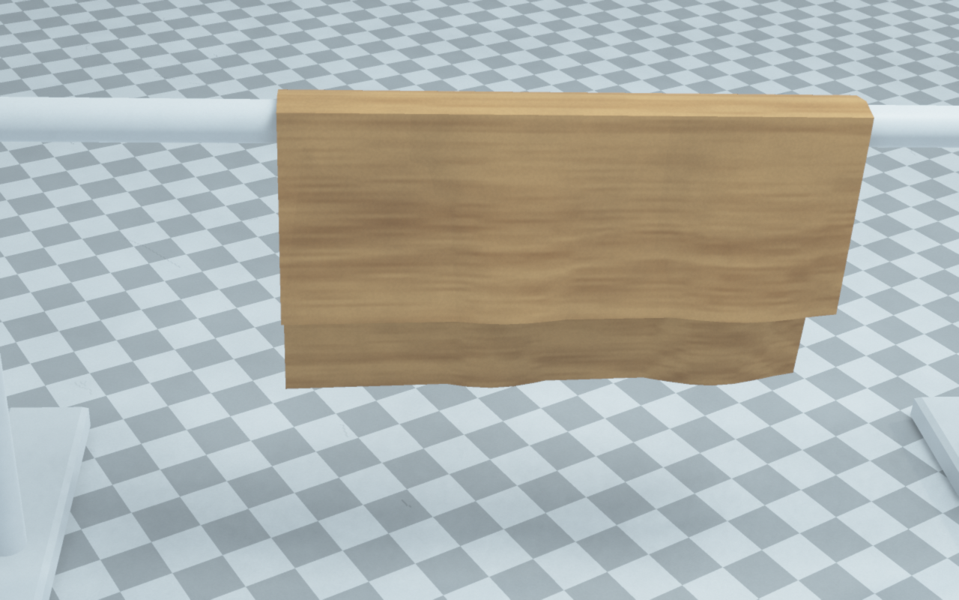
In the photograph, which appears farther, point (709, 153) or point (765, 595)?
point (765, 595)

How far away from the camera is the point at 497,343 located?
465mm

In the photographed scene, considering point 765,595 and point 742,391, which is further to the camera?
point 742,391

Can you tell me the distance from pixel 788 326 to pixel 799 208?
0.06 m

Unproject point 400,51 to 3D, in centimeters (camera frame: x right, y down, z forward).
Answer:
(-4.9, -15.5, 90.7)

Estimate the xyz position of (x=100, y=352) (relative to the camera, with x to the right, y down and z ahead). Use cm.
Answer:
(-15.6, 2.2, 59.9)

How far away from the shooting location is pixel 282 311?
426mm

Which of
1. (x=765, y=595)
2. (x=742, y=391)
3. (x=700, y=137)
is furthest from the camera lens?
(x=742, y=391)

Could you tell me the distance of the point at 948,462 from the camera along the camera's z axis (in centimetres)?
54.9

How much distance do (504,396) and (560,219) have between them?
17.6 cm

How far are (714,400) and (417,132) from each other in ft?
0.77

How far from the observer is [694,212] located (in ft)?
1.40

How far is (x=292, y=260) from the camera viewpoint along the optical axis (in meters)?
0.42

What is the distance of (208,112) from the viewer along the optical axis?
1.318 feet

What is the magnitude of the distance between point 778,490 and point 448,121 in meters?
0.22

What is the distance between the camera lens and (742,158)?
1.372 ft

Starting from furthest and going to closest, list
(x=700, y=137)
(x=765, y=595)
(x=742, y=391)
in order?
(x=742, y=391) > (x=765, y=595) > (x=700, y=137)

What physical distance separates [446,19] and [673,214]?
1.848 ft

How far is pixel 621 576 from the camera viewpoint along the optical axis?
0.50 metres

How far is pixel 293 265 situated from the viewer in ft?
1.38

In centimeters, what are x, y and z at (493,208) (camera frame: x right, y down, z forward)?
(0.4, -2.6, 41.8)

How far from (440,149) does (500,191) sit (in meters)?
0.02
